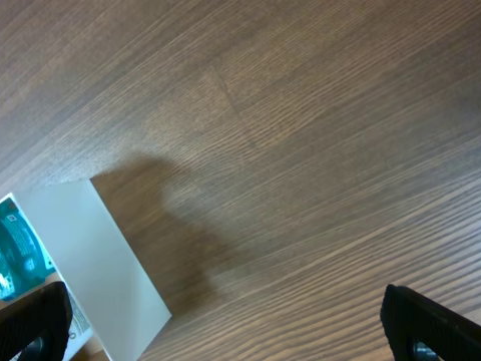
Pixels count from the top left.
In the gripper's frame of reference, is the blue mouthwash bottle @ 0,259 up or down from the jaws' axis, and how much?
3.4 in down
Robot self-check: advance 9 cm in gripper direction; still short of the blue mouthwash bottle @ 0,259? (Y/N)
Y
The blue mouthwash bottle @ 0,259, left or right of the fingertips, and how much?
7.1 in left
